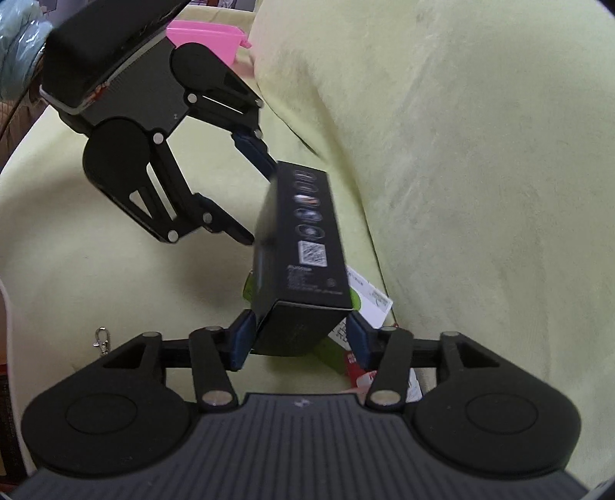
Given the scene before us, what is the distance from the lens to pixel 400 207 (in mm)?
294

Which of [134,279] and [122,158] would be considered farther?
[134,279]

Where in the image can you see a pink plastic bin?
(208,42)

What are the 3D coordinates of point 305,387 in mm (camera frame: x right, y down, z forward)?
(4, 126, 233)

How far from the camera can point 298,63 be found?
0.476m

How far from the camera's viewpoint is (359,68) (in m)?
0.346

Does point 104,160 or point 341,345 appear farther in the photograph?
point 341,345

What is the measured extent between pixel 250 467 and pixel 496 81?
0.280m

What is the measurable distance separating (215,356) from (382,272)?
0.294 metres

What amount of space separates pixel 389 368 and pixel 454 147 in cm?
22.6

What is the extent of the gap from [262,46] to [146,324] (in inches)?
28.39

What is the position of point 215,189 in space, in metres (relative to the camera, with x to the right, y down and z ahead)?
(-0.113, -0.073, 0.363)

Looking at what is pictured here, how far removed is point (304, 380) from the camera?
23.6 centimetres

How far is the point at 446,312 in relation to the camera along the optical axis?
22.7 centimetres

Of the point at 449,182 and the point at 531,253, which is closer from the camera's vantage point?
the point at 531,253

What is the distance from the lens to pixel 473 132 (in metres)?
0.201

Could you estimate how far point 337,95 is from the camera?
15.18 inches

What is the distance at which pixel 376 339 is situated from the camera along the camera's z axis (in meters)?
0.099
